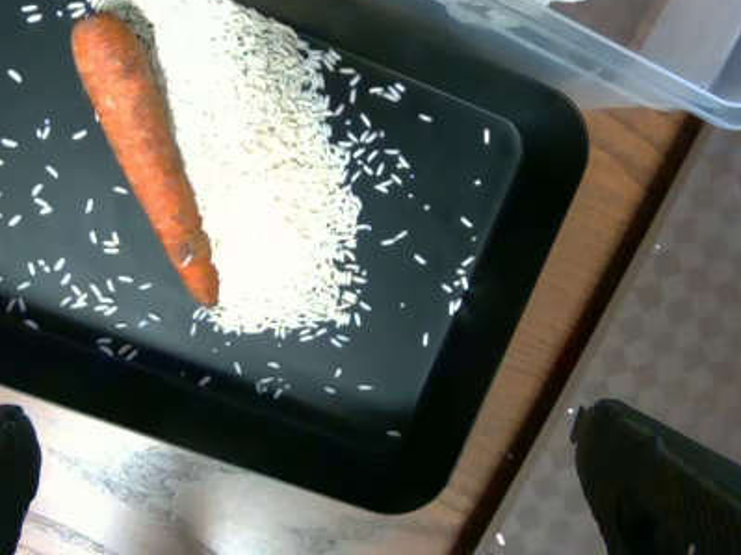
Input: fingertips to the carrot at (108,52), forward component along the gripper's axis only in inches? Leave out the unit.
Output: 6.7
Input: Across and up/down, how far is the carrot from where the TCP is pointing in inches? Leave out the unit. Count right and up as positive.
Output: (-3.0, 1.1)
